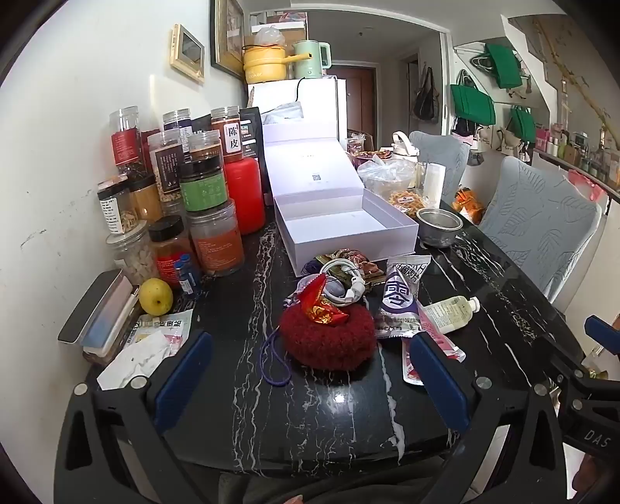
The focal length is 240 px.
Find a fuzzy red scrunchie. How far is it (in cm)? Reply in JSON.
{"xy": [341, 347], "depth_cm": 20.7}
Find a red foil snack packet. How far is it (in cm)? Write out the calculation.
Position in the image: (317, 308)
Endpoints: (309, 283), (332, 324)
Size in the image = sqrt((332 - 309)**2 + (324 - 283)**2) = 47 px
Physical size ~ 4.9 cm
Distance = focal length * physical size / size in the image = 240 * 4.9 / 47 = 25.0 cm
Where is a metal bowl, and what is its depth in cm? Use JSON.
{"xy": [438, 230], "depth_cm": 38.5}
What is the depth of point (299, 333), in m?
0.23
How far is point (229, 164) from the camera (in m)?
0.42
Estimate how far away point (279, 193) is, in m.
0.52
